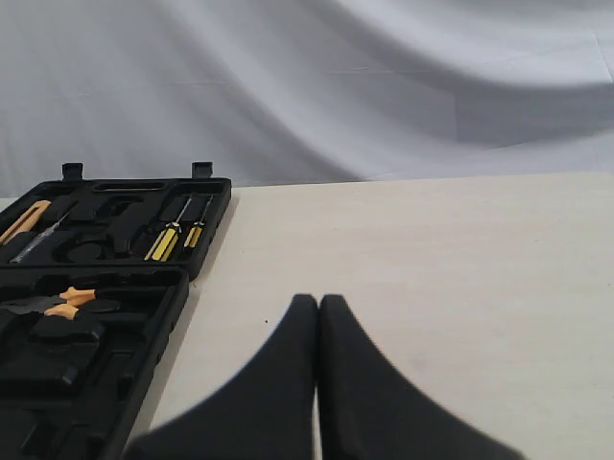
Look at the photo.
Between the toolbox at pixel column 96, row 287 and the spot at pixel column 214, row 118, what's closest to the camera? the toolbox at pixel column 96, row 287
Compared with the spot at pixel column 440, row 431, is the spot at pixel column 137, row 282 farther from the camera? yes
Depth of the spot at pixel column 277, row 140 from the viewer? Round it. 43 inches
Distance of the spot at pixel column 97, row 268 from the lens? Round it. 19 inches
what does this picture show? it shows an open black case of hand tools on a light table, with a white cloth backdrop and a dark gripper in the foreground.
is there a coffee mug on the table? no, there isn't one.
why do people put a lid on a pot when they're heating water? a lid traps the heat and steam so the water boils faster.
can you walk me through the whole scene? an open black tool case sits on the left side of a pale tabletop, with yellow and black screwdrivers and some orange-handled tools in it. the rest of the table is mostly bare, and a white sheet or curtain hangs behind it. a dark pointed shape, likely part of the gripper, pokes up from the bottom of the view.
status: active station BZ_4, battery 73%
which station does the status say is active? the active station is BZ_4.
